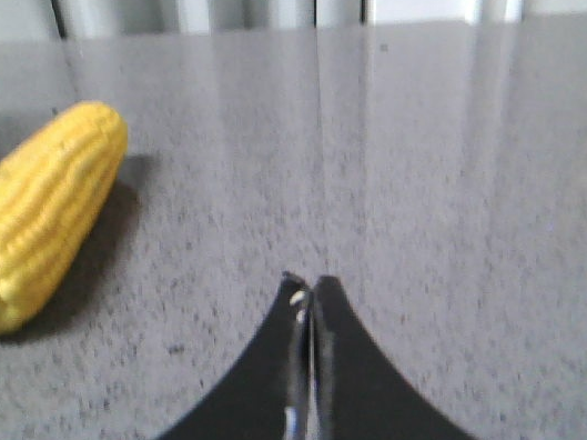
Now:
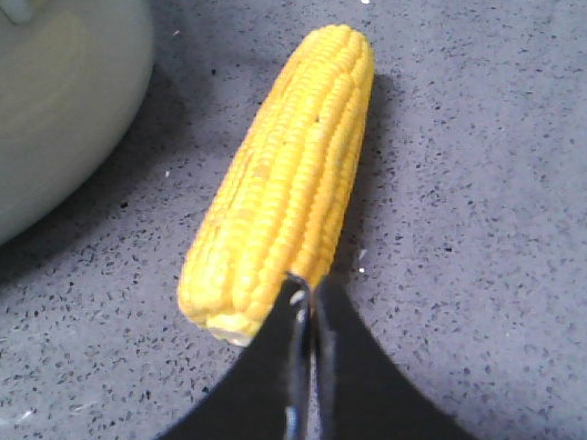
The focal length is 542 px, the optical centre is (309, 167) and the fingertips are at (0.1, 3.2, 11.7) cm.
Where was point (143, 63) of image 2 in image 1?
out of view
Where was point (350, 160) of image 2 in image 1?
[93, 181]
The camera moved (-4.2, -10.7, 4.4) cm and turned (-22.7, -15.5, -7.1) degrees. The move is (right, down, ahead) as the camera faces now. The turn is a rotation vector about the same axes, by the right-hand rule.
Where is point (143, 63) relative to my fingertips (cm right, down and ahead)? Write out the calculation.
Match in image 1: out of view, so can't triangulate
Depth ≈ 26.0 cm
Right of the camera = (x - centre x) · depth / focal length = (143 - 309) · 26.0 / 542 = -8.0 cm
Down from the camera = (y - centre y) · depth / focal length = (63 - 167) · 26.0 / 542 = -5.0 cm
From the fingertips = (right, down, depth) - fingertips = (-8.0, -5.0, 26.0) - (0.1, 3.2, 11.7) = (-8.1, -8.2, 14.3) cm
Between the fingers? no
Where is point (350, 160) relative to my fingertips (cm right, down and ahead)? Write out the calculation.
Match in image 1: (93, 181)
Lens distortion: small
Corrected for the turn = (93, 181) rotated by (22.7, 15.5, 7.1) degrees = (255, -56)
Parallax in y = -56 - 160 = -216 px
Pixels from centre = -56 - 167 = -223 px
Depth = (focal length · move down - pixels from centre · move ahead) / parallax = (542 · (-10.7) - (-223) · 4.4) / (-216) = (-5799.4 - (-981.2)) / (-216) = -4818.2 / (-216) = 22.3 cm
Right of the camera = (x - centre x) · depth / focal length = (350 - 309) · 22.3 / 542 = 1.7 cm
Down from the camera = (y - centre y) · depth / focal length = (160 - 167) · 22.3 / 542 = -0.3 cm
From the fingertips = (right, down, depth) - fingertips = (1.7, -0.3, 22.3) - (0.1, 3.2, 11.7) = (1.6, -3.5, 10.6) cm
Between the fingers? no
